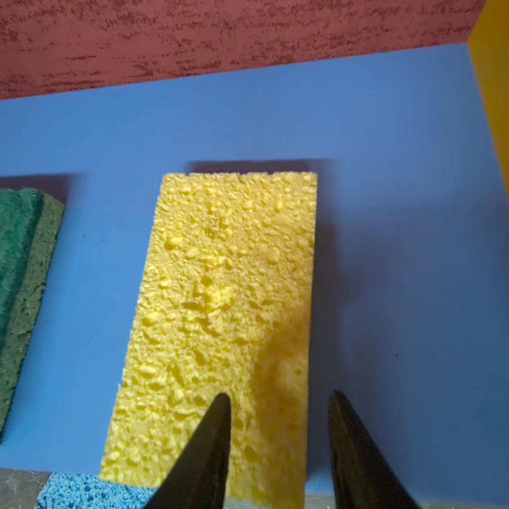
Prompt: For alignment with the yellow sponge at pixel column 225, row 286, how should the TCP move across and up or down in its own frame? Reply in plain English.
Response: The sideways and vertical offset from the gripper's axis to the yellow sponge at pixel column 225, row 286 is 1.9 cm to the left and 2.2 cm up.

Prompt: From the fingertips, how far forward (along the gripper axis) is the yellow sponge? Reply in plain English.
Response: The approach-axis offset between the TCP and the yellow sponge is 3.6 cm.

